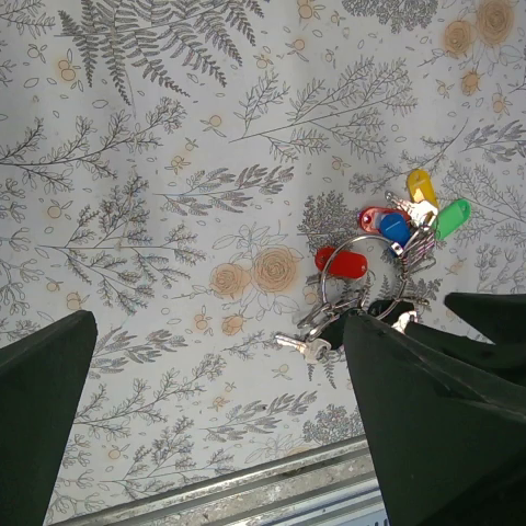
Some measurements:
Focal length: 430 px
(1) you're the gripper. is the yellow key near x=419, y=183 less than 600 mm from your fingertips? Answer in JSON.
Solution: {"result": true}
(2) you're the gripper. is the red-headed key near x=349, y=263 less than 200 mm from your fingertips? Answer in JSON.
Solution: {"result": false}
